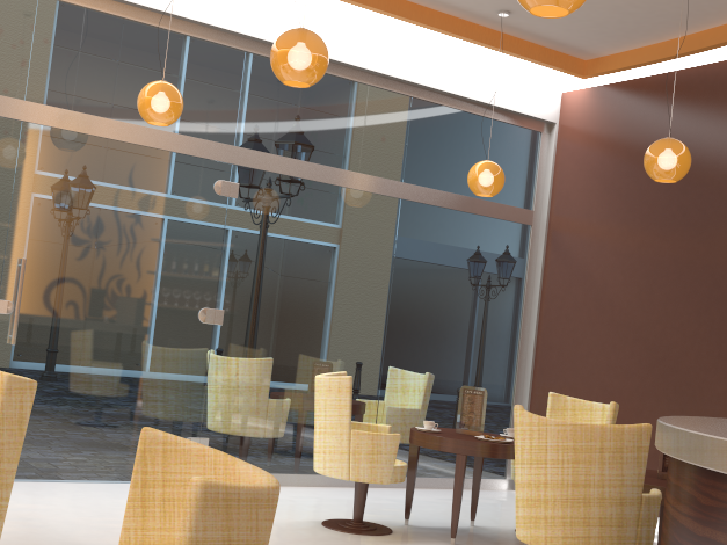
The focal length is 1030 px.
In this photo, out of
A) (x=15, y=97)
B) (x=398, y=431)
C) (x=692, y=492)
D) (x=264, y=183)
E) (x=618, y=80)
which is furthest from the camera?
(x=618, y=80)

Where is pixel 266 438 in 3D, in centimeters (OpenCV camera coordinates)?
(-78, 133, 822)

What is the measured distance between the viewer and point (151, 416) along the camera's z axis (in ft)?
25.2

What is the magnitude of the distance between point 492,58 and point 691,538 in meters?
6.64

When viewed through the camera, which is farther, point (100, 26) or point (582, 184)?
point (582, 184)

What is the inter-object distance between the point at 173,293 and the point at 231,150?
1215mm

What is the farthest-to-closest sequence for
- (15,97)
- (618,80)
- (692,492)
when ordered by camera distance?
(618,80) → (15,97) → (692,492)

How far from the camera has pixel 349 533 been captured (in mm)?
6632

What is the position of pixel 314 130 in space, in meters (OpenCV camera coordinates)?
(-0.40, -1.17, 8.44)

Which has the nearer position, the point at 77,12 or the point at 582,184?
the point at 77,12

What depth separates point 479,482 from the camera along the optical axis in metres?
7.46

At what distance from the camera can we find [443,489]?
9.17m

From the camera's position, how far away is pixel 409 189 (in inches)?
353

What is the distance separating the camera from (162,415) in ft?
25.3

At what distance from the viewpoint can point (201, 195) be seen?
7.88 meters

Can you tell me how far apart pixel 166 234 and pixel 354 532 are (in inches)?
105

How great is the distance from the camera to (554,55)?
30.2 feet

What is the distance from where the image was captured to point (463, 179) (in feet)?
30.6

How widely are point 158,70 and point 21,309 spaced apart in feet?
6.69

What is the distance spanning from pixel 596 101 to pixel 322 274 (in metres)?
3.09

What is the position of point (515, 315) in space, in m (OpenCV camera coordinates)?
(1.43, 0.41, 9.68)

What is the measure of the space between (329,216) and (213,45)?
1.67m

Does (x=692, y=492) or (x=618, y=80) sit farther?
(x=618, y=80)
